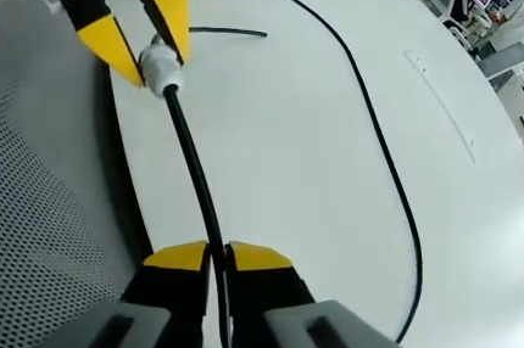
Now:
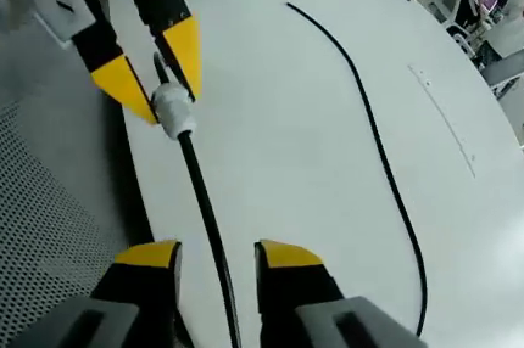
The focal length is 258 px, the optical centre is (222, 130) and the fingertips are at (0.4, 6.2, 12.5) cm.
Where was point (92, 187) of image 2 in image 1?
[85, 179]
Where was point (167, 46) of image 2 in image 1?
[156, 9]
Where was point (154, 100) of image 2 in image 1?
[141, 61]
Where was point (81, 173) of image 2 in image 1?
[74, 165]
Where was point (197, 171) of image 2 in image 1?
[186, 131]
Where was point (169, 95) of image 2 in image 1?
[156, 53]
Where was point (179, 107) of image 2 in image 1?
[165, 64]
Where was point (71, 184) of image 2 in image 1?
[65, 176]
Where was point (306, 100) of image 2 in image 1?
[302, 84]
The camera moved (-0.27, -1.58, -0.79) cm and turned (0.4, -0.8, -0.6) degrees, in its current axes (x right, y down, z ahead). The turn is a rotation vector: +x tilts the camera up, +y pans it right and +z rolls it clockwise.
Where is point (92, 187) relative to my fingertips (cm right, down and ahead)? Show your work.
Same point in image 1: (85, 179)
Lens distortion: too large to triangulate
Depth by eye ≈ 22.5 cm
Right of the camera ≈ -12.7 cm
Down from the camera ≈ 5.6 cm
Offset = (right, down, depth) - fingertips = (-12.7, 5.6, 22.5) - (0.4, 6.2, 12.5) = (-13.1, -0.6, 10.0) cm
Between the fingers? no
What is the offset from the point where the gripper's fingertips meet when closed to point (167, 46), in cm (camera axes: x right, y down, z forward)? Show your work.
Same point in image 1: (156, 9)
Lens distortion: too large to triangulate
Depth by eye ≈ 13.4 cm
Right of the camera ≈ -3.0 cm
Down from the camera ≈ -4.6 cm
Offset = (right, down, depth) - fingertips = (-3.0, -4.6, 13.4) - (0.4, 6.2, 12.5) = (-3.4, -10.8, 0.9) cm
Between the fingers? no
